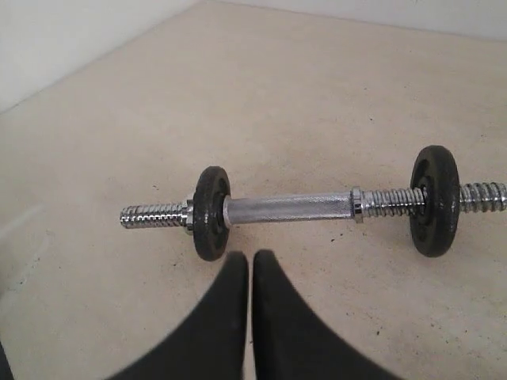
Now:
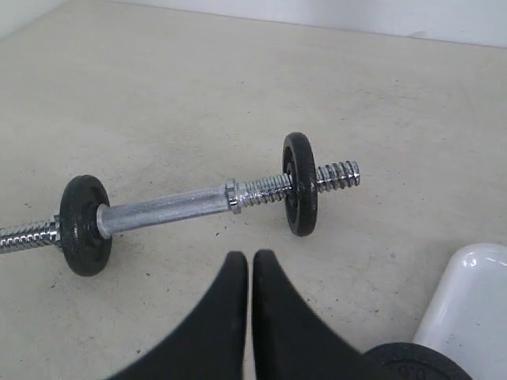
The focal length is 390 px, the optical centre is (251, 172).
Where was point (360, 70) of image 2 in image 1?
[503, 83]
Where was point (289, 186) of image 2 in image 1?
[422, 202]
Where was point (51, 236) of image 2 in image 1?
[181, 218]
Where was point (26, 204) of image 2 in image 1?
[155, 187]
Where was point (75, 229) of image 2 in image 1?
[206, 215]
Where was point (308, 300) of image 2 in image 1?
[431, 325]
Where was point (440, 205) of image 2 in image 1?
out of view
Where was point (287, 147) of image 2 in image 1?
[424, 160]
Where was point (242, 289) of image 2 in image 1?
on the gripper
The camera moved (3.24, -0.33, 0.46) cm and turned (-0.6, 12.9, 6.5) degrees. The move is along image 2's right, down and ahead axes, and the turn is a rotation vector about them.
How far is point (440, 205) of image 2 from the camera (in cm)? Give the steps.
Same point in image 1: out of view, so can't triangulate
Depth ≈ 36.5 cm
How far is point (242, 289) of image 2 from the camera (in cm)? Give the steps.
Same point in image 1: it moves with the camera, so can't triangulate
Depth ≈ 9.2 cm
